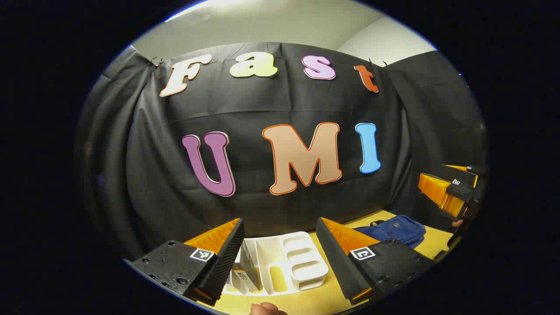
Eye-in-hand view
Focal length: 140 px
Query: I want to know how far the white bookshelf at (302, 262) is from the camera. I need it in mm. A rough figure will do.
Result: 305
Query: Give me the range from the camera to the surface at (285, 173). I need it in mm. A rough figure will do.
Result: 587
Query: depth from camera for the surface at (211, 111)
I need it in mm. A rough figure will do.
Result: 560
